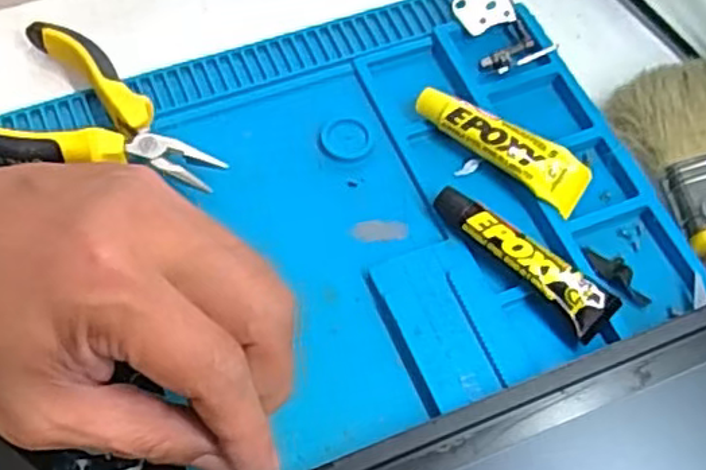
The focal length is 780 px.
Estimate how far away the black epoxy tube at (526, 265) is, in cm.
32.6
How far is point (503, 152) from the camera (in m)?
0.34
